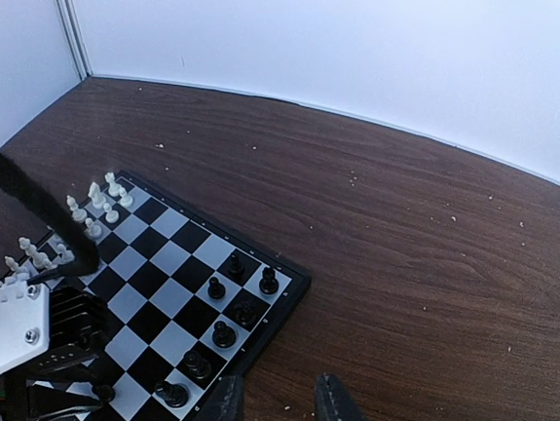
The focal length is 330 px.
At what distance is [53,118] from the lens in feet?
1.75

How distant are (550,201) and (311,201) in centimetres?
39.2

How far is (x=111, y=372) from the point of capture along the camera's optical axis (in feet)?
0.76

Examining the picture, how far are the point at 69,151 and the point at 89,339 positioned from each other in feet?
1.46

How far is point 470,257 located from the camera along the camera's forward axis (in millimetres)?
335

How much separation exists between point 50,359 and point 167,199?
0.26m

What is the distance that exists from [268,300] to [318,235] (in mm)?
101

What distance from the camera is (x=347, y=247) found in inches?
13.63

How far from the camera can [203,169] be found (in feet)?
1.39

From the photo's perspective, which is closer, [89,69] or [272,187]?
[272,187]

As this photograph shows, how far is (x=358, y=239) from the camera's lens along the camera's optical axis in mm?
352

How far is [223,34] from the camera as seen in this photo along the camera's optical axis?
518mm

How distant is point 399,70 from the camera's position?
17.96 inches

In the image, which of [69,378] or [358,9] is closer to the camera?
[69,378]

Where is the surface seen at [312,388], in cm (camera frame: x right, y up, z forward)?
(2.7, -14.9, 24.9)

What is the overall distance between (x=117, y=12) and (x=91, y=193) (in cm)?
45.8

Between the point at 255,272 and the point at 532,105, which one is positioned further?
the point at 532,105

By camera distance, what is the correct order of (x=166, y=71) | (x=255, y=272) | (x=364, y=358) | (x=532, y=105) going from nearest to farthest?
(x=364, y=358) < (x=255, y=272) < (x=532, y=105) < (x=166, y=71)

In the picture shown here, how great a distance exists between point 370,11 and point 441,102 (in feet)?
0.59

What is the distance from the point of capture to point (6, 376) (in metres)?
0.12

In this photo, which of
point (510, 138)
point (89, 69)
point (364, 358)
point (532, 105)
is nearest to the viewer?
point (364, 358)

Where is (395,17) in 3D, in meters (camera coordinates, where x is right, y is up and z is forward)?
(0.167, 0.278, 0.400)

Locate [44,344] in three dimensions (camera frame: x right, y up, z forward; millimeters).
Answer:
(-104, -59, 112)
